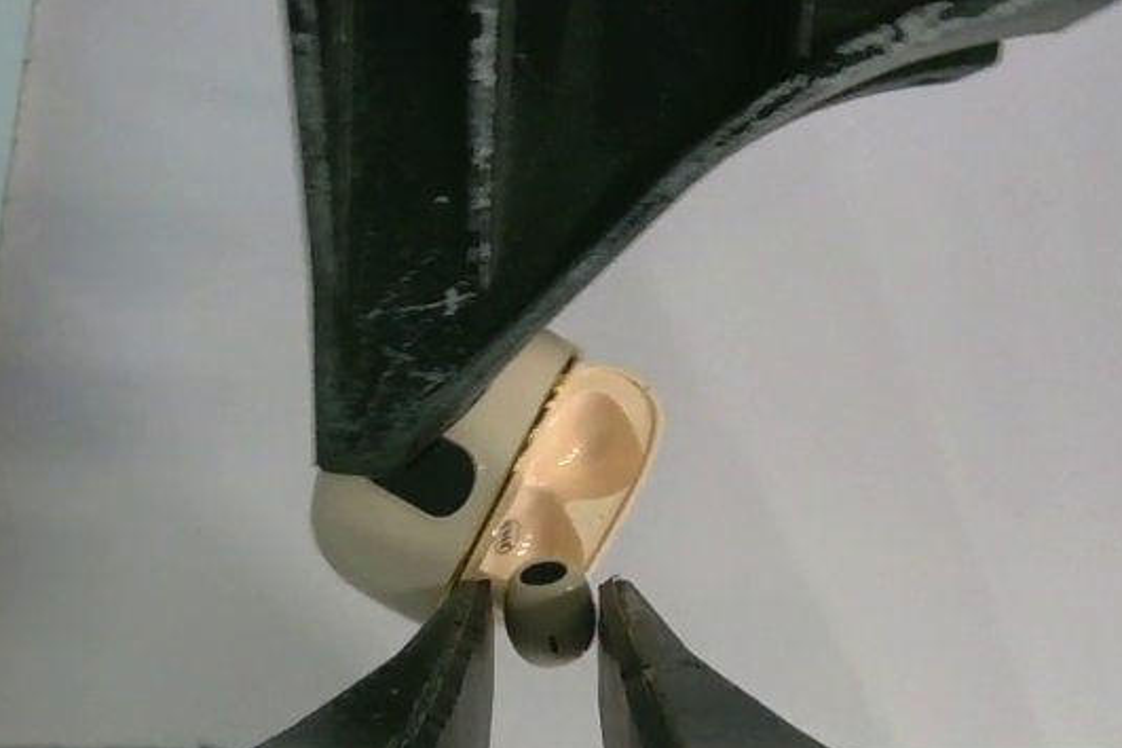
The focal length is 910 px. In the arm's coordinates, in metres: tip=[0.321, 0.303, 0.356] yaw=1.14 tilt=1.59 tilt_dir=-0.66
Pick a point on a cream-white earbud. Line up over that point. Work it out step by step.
Cream-white earbud: at (548, 603)
Going straight down, the gripper lands at: (543, 596)
Error right in the picture ≈ 0.009 m
Error up in the picture ≈ 0.005 m
Picture right, in the arm's axes = (cos(yaw), sin(yaw)) = (cos(1.14), sin(1.14)) = (0.418, 0.909)
Picture up, in the arm's axes = (-sin(yaw), cos(yaw)) = (-0.909, 0.418)
Move = error right × picture right + error up × picture up = 0.009 × (0.418, 0.909) + 0.005 × (-0.909, 0.418) = (-0.001, 0.010) m
New position = tip + move = (0.321, 0.303) + (-0.001, 0.010) = (0.320, 0.313) m
Distance to move = √((-0.001)² + 0.010²) = 0.010 m
Lined up to begin with (within 0.02 m)? 0.010 < 0.02, so yes
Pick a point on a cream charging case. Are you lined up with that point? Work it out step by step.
Cream charging case: at (510, 497)
Going straight down, the gripper lands at: (543, 596)
Error right in the picture ≈ 0.005 m, ignoring height (the point only appears left of the landing spot because of the viewpoint)
Error up in the picture ≈ -0.015 m, ignoring height (the point only appears above the landing spot because of the viewpoint)
Picture right, in the arm's axes = (cos(yaw), sin(yaw)) = (cos(1.14), sin(1.14)) = (0.418, 0.909)
Picture up, in the arm's axes = (-sin(yaw), cos(yaw)) = (-0.909, 0.418)
Move = error right × picture right + error up × picture up = 0.005 × (0.418, 0.909) + (-0.015) × (-0.909, 0.418) = (0.016, -0.002) m
New position = tip + move = (0.321, 0.303) + (0.016, -0.002) = (0.337, 0.301) m
Distance to move = √(0.016² + (-0.002)²) = 0.016 m
Lined up (within 0.02 m)? 0.016 < 0.02, so yes
